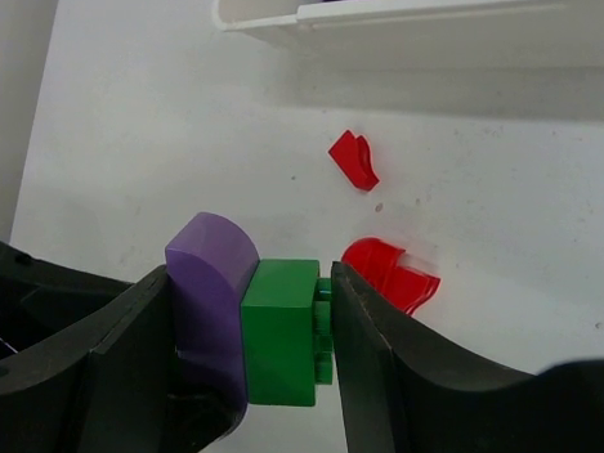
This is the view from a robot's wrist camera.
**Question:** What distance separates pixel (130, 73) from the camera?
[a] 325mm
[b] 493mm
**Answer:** b

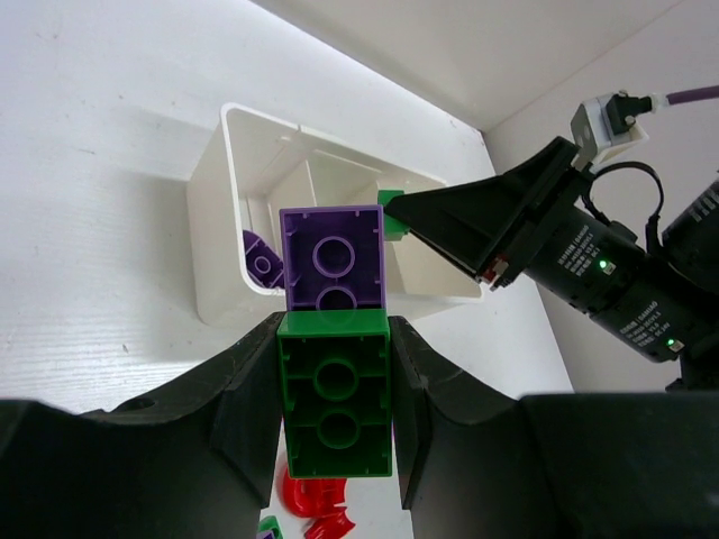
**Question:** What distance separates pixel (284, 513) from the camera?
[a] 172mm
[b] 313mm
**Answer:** b

